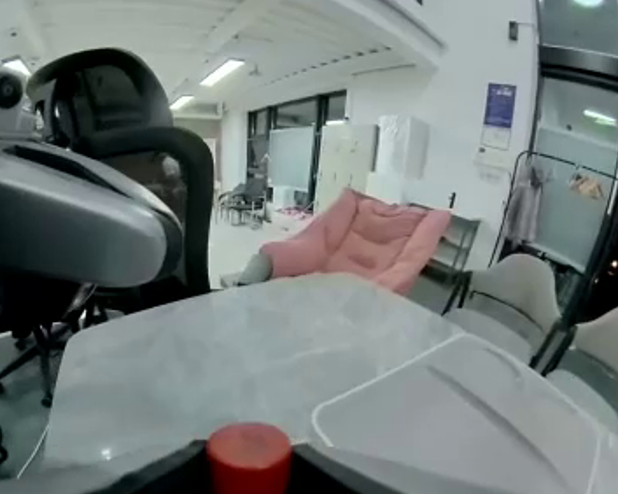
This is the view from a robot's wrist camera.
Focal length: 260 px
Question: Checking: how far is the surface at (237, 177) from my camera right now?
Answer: 635.2 centimetres

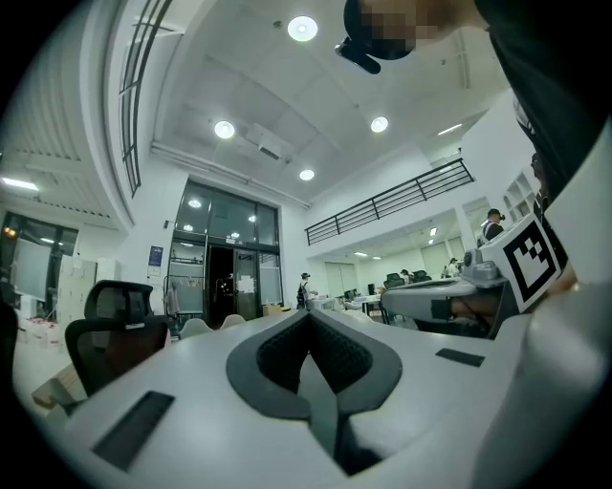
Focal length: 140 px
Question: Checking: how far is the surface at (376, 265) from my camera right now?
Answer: 884.9 centimetres

